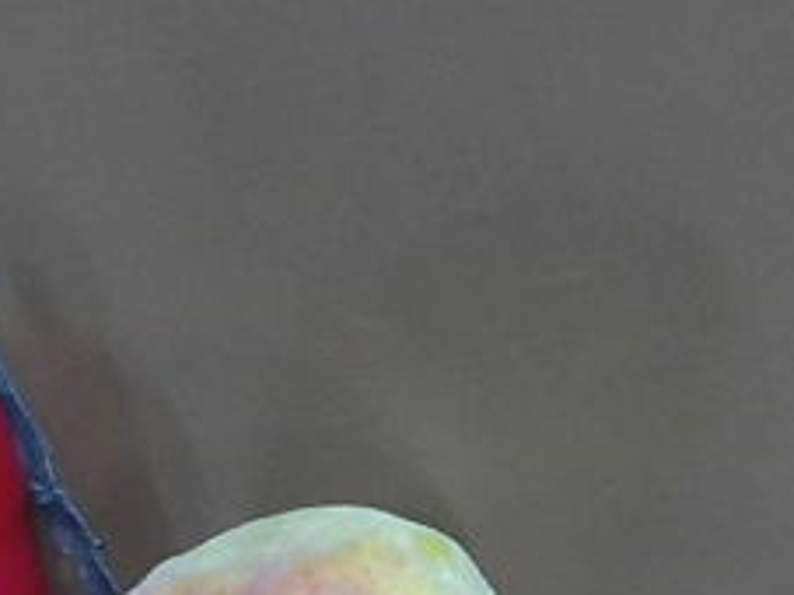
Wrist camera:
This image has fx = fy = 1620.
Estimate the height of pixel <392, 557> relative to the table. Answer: 44 mm
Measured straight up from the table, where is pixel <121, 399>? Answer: 0 mm
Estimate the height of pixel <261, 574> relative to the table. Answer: 53 mm
